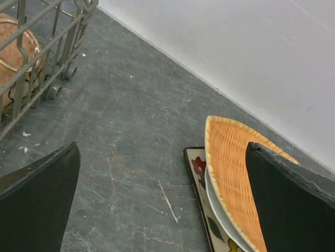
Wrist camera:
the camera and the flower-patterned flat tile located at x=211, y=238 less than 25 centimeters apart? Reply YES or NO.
NO
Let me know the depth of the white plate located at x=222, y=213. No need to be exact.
roughly 42 centimeters
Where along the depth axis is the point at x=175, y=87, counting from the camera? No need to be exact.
roughly 62 centimeters
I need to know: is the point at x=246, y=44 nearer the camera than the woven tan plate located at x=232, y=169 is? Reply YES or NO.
NO
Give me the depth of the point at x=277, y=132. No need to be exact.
roughly 70 centimeters
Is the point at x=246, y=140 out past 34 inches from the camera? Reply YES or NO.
NO
